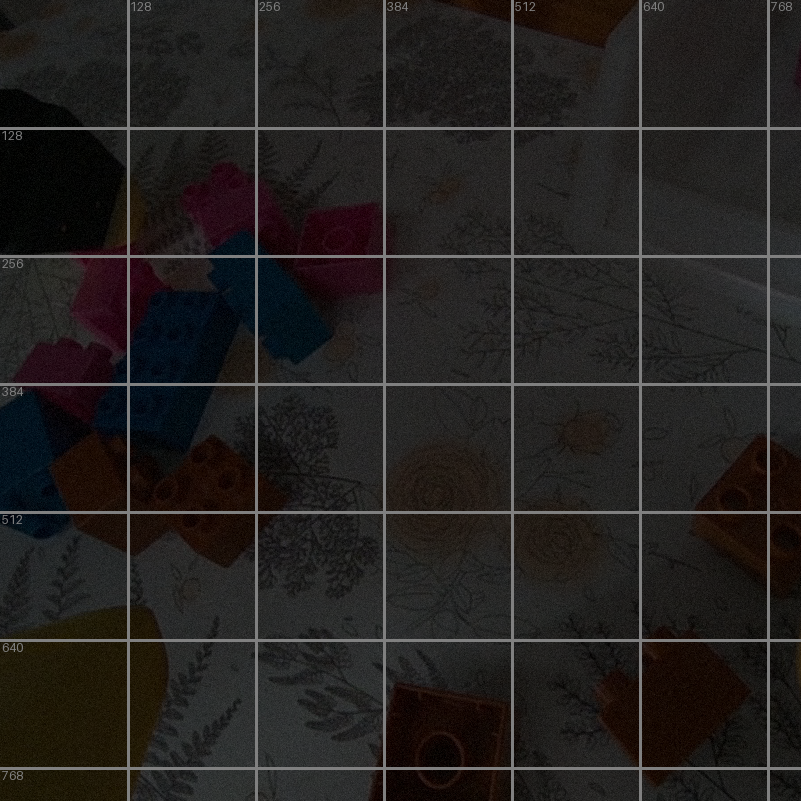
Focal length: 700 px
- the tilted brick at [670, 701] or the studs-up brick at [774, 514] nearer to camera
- the tilted brick
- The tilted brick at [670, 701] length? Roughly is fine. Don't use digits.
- thirty-one millimetres
